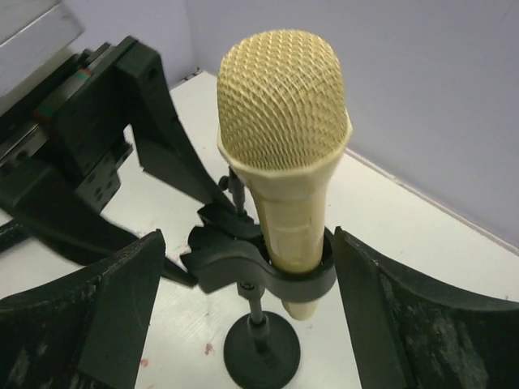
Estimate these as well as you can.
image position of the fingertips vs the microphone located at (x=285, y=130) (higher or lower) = lower
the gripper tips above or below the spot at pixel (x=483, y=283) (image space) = above
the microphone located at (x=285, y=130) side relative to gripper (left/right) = right
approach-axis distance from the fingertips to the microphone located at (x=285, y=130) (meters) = 0.007
